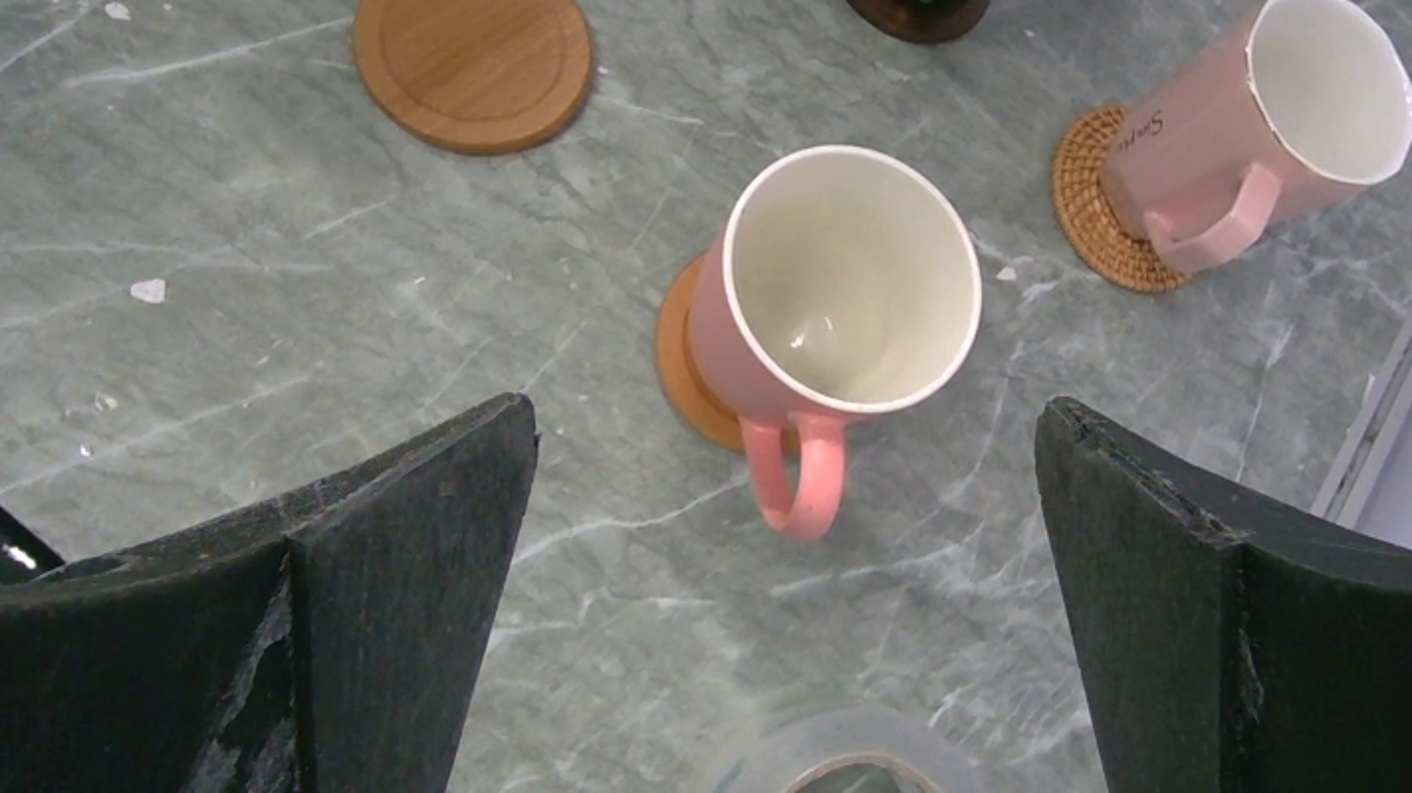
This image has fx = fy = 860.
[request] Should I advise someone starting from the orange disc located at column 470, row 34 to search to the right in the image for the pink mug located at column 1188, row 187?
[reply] Yes
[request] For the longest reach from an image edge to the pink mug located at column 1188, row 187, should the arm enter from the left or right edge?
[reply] Left
